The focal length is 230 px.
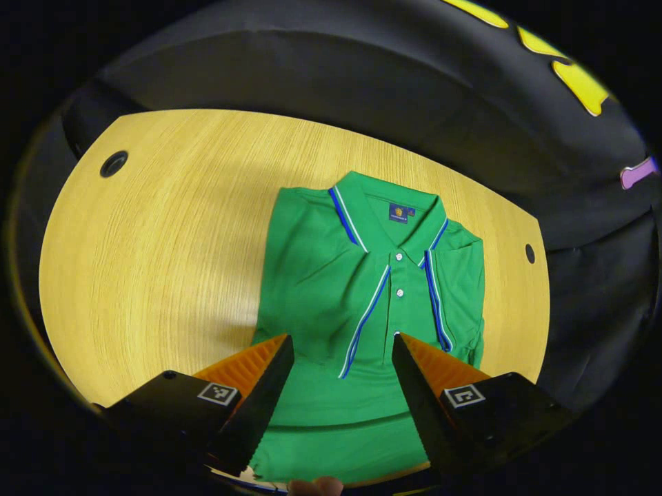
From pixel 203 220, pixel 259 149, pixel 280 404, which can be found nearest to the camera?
pixel 280 404

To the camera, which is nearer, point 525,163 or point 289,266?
point 289,266

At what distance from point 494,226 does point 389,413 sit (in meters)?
0.403

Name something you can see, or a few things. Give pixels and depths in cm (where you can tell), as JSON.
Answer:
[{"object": "wooden table", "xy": [158, 248]}, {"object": "green polo shirt", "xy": [352, 288], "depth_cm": 22.6}]

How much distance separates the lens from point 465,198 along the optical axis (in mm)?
336

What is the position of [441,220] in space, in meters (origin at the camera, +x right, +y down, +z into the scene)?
(0.157, -0.046, 0.285)

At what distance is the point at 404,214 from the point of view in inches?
10.96

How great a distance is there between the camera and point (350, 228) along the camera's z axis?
247 mm

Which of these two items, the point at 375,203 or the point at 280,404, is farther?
the point at 375,203

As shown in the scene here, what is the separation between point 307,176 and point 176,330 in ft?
0.813

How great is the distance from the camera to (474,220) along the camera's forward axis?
325 mm

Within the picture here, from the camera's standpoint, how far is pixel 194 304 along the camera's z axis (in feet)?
0.591

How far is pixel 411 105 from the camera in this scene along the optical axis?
23.4 cm

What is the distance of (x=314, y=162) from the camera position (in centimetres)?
27.1

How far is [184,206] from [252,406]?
231 millimetres

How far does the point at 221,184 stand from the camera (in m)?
0.227

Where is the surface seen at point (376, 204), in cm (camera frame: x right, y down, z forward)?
(5.6, -6.3, 26.9)

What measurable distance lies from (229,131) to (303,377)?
0.362 m
